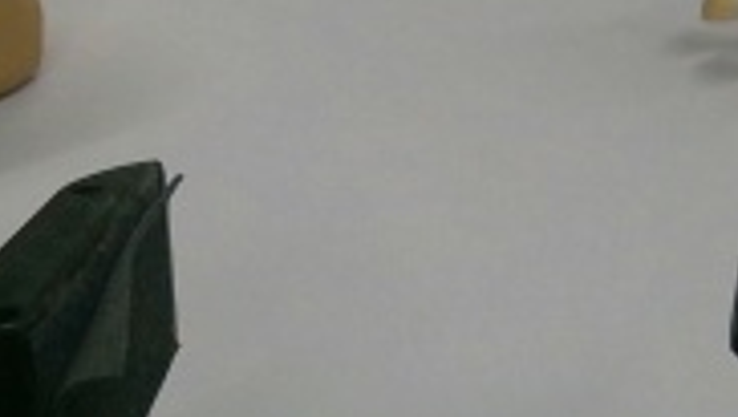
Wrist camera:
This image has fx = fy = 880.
[request] Hey, which is nearer the camera, the spot at (699, 394) or the spot at (66, 168)? Format: JSON
[reply] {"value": "spot at (699, 394)"}
[request] Camera-to-spot at (468, 172) range? Use metres. Format: JSON
[reply] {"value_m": 0.270}
[request] Is the spot at (362, 62) less than 0.6 m away from where the picture was taken? Format: JSON
[reply] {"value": true}
[request] How far is the spot at (362, 62) located from the spot at (468, 172)? Use metres. Format: JSON
[reply] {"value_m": 0.067}
[request] Between the spot at (66, 168) and the spot at (241, 38), what's the distance? Use metres. Format: JSON
[reply] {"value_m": 0.090}
